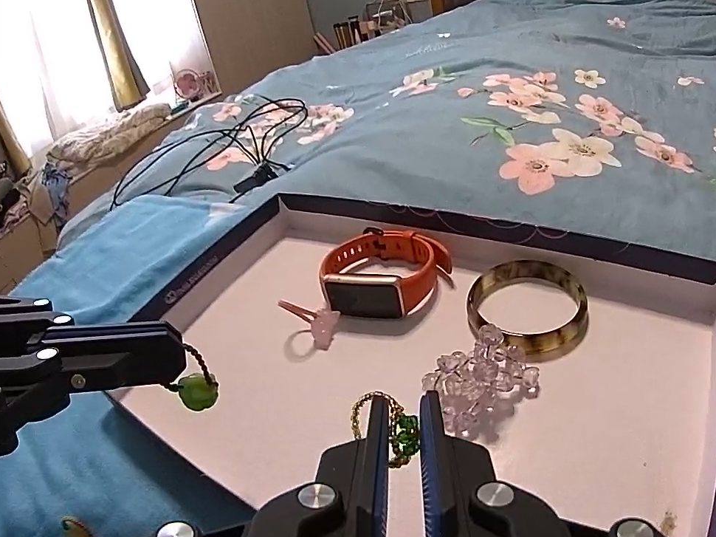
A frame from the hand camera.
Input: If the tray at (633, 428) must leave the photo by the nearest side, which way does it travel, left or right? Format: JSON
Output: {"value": "right"}
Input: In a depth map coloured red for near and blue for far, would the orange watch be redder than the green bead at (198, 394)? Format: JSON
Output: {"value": "no"}
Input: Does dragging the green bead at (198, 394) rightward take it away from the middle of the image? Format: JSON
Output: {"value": "no"}
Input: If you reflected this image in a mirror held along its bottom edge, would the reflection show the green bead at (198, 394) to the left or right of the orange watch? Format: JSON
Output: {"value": "left"}
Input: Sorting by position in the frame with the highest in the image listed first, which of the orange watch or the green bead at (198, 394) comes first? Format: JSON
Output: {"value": "the orange watch"}
